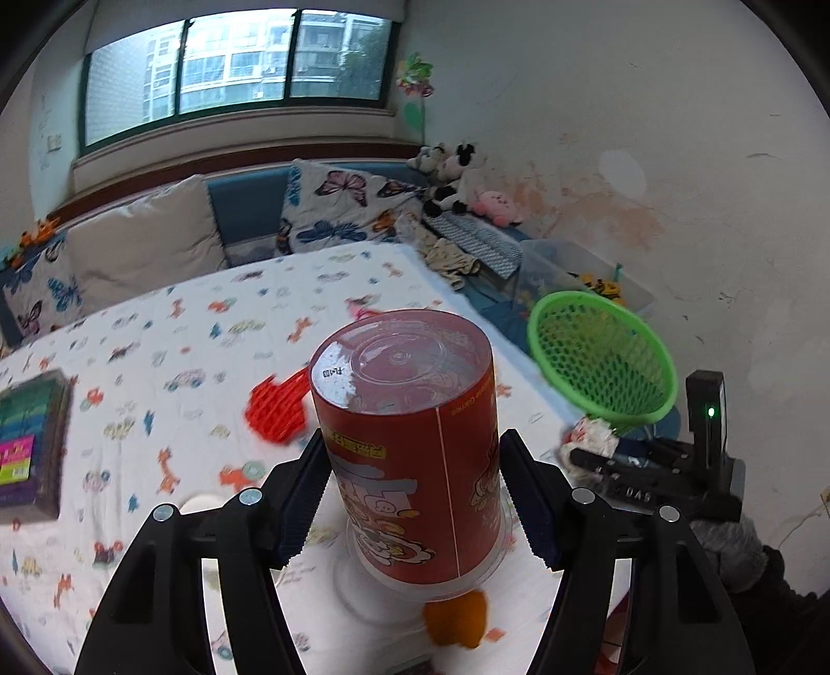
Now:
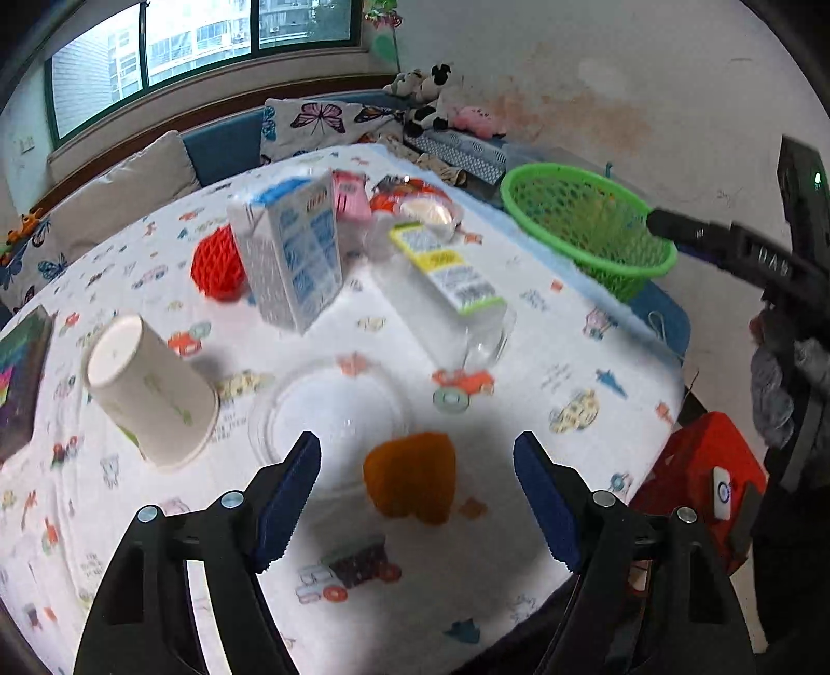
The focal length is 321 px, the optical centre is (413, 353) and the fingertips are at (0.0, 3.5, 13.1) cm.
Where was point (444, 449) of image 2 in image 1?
[482, 604]
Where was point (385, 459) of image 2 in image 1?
[437, 611]
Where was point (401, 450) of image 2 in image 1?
[453, 608]
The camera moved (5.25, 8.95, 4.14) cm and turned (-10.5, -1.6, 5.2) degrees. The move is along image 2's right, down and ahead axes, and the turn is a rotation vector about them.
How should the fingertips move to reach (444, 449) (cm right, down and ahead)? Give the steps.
In image 1: (482, 604)
Lens distortion: too large to triangulate
Depth by eye ~ 15.8 cm
Right of the camera ~ 1.6 cm
Down from the camera ~ 4.9 cm
Offset = (right, down, depth) - fingertips = (1.6, 4.9, 15.8) - (0.0, 3.5, 13.1) = (1.6, 1.4, 2.7) cm
Between the fingers? no
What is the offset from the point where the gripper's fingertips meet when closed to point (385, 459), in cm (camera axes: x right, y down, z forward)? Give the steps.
In image 1: (437, 611)
Lens distortion: too large to triangulate
Depth by eye ~ 15.0 cm
Right of the camera ~ -1.4 cm
Down from the camera ~ 5.2 cm
Offset = (right, down, depth) - fingertips = (-1.4, 5.2, 15.0) - (0.0, 3.5, 13.1) = (-1.4, 1.7, 1.9) cm
Between the fingers? no
